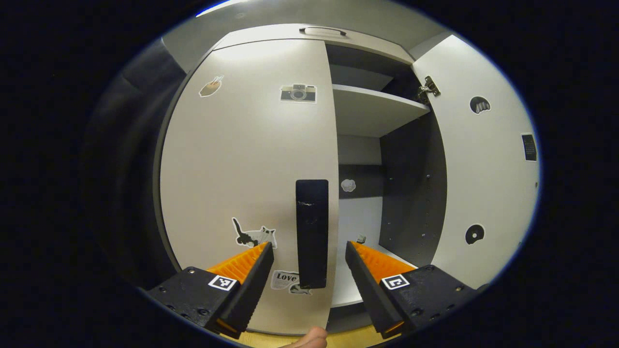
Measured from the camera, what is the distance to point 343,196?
47.2 cm

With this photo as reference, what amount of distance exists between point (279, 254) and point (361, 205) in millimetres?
383

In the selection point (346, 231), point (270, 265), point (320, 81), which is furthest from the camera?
point (346, 231)

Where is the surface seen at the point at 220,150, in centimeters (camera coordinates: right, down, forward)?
(-10.2, -3.4, 15.6)

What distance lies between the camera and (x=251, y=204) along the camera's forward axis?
15.6cm

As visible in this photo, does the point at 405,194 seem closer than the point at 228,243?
No

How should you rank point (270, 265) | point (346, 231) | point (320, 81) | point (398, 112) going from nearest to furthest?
point (270, 265), point (320, 81), point (398, 112), point (346, 231)

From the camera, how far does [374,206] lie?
48.1 cm

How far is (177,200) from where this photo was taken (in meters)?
0.14

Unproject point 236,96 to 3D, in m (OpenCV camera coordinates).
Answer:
(-0.096, -0.120, 0.163)

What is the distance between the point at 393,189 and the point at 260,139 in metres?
0.41

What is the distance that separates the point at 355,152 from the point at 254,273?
45.7 centimetres

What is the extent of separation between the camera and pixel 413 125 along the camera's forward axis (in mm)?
302

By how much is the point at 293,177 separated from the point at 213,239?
13.3 cm

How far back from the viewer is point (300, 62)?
178 millimetres

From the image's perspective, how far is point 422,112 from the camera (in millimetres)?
249

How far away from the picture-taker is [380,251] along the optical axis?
42.5 centimetres

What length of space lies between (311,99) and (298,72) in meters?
0.06

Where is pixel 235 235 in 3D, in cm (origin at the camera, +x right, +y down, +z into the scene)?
(-8.4, 7.8, 15.1)

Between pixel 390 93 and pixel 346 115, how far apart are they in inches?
7.74

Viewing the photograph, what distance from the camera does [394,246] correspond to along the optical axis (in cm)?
38.1

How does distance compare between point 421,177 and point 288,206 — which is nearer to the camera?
point 288,206

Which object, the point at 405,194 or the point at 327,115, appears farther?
the point at 405,194
